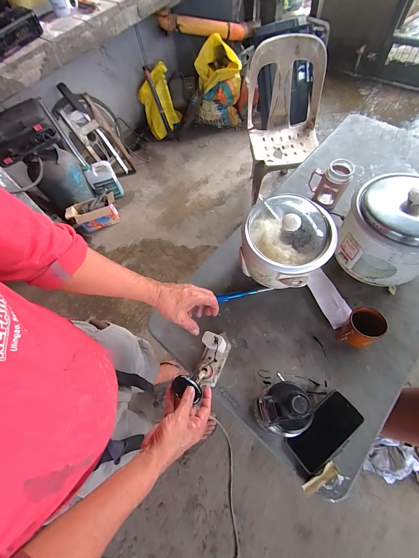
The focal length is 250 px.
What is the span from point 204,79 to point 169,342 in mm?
2288

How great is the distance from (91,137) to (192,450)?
2370mm

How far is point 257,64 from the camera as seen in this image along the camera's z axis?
1.390m

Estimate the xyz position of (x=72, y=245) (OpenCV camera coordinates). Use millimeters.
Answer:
(-213, -51, 384)

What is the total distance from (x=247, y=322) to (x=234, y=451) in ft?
2.766

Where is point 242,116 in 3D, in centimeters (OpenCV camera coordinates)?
(31.8, -158.7, 240.4)

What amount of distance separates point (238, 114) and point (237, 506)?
9.650 ft

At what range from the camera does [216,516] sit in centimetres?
108.5

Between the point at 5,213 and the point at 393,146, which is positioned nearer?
the point at 5,213

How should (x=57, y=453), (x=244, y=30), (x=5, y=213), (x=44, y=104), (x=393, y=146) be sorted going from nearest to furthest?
(x=57, y=453) < (x=5, y=213) < (x=393, y=146) < (x=44, y=104) < (x=244, y=30)

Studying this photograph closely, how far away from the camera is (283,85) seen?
1.514 meters

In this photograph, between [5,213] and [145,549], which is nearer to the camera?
[5,213]

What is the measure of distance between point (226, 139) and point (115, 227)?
1.334 meters

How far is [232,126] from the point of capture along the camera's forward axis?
239.5 centimetres

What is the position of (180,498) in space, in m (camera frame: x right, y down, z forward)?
(-0.131, 1.004, 1.129)

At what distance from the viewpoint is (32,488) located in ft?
0.783

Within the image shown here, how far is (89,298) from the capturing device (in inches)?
63.10

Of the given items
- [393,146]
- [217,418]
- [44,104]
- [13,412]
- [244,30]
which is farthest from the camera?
[244,30]

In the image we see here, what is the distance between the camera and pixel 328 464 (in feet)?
1.722

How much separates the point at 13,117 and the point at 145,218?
898mm

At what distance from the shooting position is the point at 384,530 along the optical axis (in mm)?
1048

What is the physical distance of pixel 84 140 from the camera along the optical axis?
191.5 centimetres

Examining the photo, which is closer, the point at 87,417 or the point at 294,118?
the point at 87,417
